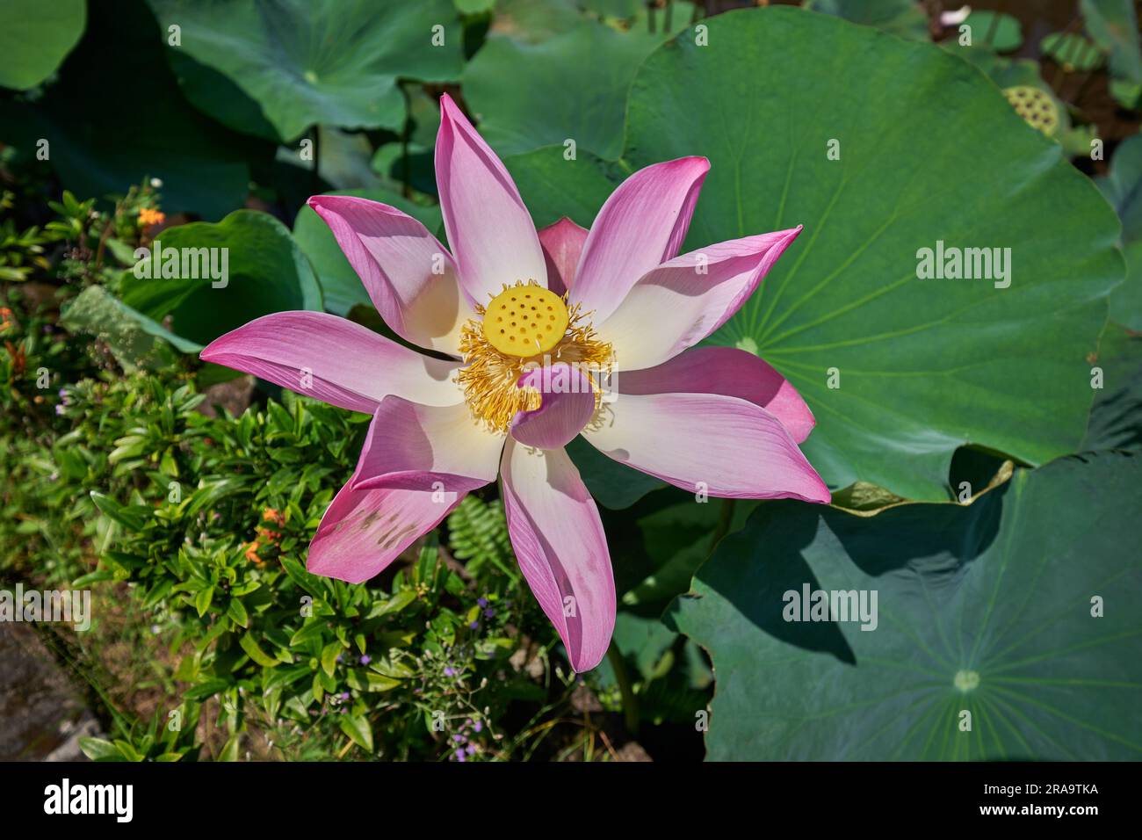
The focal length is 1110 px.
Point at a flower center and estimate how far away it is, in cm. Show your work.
Position in the image: (524, 350)
Edges: (464, 390), (579, 312)
Span in pixels = √((579 - 464)² + (390 - 312)²) = 139 px
True span ≈ 5.0 cm
Depth = focal length · true span / span in pixels = 1110 · 5.0 / 139 = 39.9 cm
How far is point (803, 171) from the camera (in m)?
0.48
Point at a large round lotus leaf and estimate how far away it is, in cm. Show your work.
Position in the image: (878, 238)
Edges: (707, 22), (1066, 451)
Span in pixels = √((1066 - 707)² + (451 - 22)²) = 559 px
True span ≈ 24.0 cm
Depth = focal length · true span / span in pixels = 1110 · 24.0 / 559 = 47.7 cm
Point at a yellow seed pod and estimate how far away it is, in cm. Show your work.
Position in the image: (525, 322)
Edges: (484, 328), (567, 314)
Span in pixels = √((567 - 484)² + (328 - 314)²) = 84 px
True span ≈ 2.9 cm
Depth = focal length · true span / span in pixels = 1110 · 2.9 / 84 = 38.3 cm
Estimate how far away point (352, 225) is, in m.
0.37
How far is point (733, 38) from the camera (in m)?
0.48
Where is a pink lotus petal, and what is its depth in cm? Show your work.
Position in the image: (332, 361)
Edges: (216, 338), (458, 388)
Span in pixels = √((458 - 216)² + (388 - 338)²) = 247 px
True span ≈ 8.3 cm
Depth = focal length · true span / span in pixels = 1110 · 8.3 / 247 = 37.3 cm
